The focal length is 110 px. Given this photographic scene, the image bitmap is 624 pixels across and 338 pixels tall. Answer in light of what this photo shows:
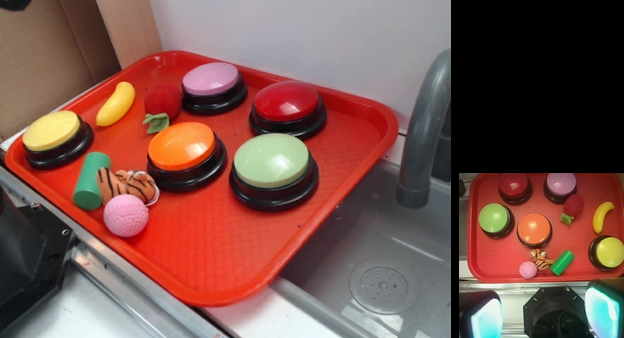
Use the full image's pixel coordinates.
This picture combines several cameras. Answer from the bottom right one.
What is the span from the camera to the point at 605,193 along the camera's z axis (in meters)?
0.295

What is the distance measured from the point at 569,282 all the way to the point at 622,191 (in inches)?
11.15

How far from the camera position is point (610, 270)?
277 millimetres

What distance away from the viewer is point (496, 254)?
28.8 cm

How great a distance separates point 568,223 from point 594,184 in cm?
14.1

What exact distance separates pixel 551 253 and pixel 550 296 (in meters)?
0.102

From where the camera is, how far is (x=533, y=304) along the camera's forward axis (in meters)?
0.260

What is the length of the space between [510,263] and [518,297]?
88 mm

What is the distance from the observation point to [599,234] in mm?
286

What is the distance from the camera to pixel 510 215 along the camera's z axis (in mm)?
273

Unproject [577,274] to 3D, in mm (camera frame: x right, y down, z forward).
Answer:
(88, 48, 276)

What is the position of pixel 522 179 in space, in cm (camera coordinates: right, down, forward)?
(-4.5, -18.1, 26.4)

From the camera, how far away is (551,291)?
26.6cm

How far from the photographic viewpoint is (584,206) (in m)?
0.291

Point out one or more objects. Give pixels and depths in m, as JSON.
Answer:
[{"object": "purple-topped button", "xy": [560, 184], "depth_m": 0.261}, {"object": "red plastic tray", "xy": [503, 265], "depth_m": 0.286}, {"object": "dark red-topped button", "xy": [513, 185], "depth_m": 0.264}, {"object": "light green-topped button", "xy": [494, 218], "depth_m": 0.263}, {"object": "pink dimpled ball", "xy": [528, 269], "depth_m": 0.256}, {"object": "orange-topped button", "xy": [534, 229], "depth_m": 0.255}]
